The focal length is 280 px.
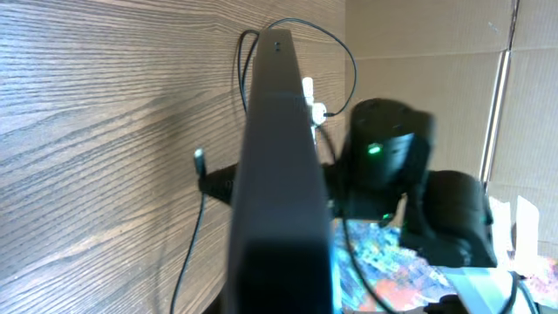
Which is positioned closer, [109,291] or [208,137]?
[109,291]

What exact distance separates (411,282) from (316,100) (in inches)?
31.60

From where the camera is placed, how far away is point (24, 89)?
0.724ft

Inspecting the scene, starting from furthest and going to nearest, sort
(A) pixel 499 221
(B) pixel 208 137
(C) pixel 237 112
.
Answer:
(A) pixel 499 221 > (C) pixel 237 112 > (B) pixel 208 137

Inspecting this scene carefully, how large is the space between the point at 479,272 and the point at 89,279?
38.0 centimetres

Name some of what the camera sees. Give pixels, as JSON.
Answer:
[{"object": "phone", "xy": [281, 166]}]

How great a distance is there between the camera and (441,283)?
1016mm

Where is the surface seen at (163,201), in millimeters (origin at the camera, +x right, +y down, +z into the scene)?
(-143, 54, 347)

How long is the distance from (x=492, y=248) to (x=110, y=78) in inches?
15.51

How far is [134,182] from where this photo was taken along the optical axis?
1.019 feet

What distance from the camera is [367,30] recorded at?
2.931 ft

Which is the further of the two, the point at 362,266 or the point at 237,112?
the point at 362,266

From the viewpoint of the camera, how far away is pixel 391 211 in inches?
10.67

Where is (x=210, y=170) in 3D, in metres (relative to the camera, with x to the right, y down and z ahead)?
(-0.102, 0.019, 0.418)

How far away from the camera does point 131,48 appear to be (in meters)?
0.294

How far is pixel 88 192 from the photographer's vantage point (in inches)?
10.59

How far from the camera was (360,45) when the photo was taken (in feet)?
3.013

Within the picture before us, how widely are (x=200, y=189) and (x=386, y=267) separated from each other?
3.332 ft
